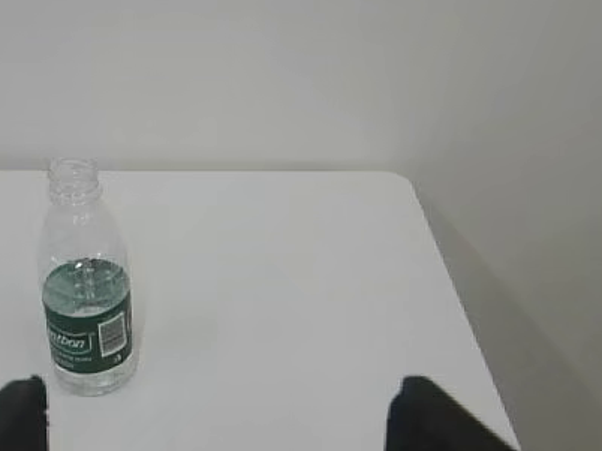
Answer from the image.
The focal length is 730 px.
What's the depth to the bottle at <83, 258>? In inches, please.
The camera is 18.1 in from the bottle at <83, 258>.
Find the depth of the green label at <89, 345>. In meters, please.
Estimated at 0.485 m.
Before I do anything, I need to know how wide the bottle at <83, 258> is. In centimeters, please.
I'd estimate 5.5 cm.
